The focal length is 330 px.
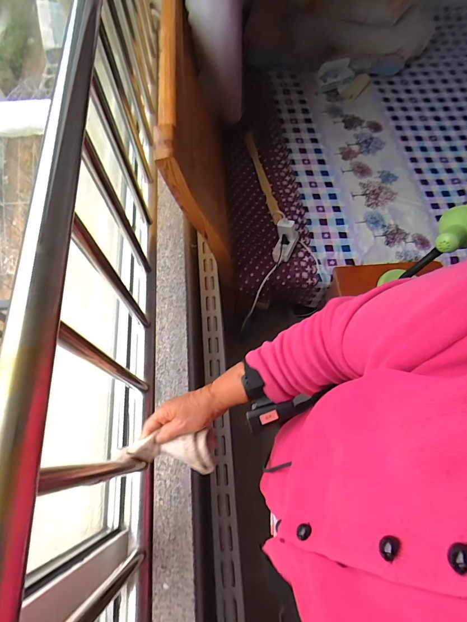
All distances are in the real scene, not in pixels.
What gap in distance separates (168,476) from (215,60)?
4.077 ft

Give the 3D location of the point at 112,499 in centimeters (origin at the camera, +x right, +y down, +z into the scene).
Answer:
(-22.5, 34.9, 61.5)

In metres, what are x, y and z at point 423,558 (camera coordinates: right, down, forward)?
(0.108, 0.141, 0.189)

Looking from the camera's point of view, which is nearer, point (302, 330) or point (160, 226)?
point (302, 330)

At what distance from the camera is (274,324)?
1.533 metres

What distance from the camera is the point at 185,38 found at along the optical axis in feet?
3.064

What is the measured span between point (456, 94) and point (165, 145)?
150.7cm

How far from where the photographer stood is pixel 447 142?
133.9 cm

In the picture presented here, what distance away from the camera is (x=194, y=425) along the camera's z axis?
48.5 centimetres

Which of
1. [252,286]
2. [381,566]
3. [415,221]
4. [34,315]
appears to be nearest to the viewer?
[381,566]

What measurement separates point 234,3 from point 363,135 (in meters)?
0.720

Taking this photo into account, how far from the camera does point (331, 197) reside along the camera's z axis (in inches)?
49.51

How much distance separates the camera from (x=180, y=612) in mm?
574

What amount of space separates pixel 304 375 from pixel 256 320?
1.049m

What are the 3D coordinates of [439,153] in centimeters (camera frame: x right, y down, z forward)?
(82.0, -62.8, 132.3)

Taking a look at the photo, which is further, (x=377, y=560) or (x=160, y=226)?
(x=160, y=226)

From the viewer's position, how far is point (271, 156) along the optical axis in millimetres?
1331

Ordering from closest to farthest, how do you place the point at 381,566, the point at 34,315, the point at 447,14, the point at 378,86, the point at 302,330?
the point at 381,566
the point at 34,315
the point at 302,330
the point at 378,86
the point at 447,14

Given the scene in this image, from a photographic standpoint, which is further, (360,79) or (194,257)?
(360,79)

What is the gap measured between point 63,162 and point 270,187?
1052mm

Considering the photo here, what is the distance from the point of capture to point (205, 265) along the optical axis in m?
1.107

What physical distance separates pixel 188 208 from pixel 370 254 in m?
0.707

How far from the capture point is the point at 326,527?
0.865 feet
